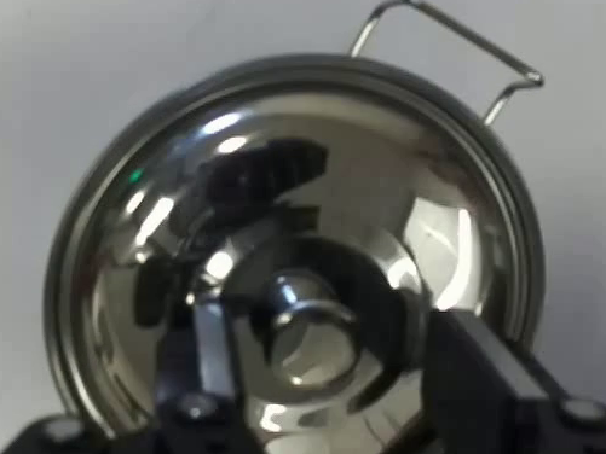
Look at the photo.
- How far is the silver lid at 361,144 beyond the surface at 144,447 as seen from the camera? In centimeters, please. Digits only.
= 5.7
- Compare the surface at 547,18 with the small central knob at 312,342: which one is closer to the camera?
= small central knob at 312,342
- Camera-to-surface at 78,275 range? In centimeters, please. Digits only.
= 17.7
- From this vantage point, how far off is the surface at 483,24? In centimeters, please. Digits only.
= 21.8
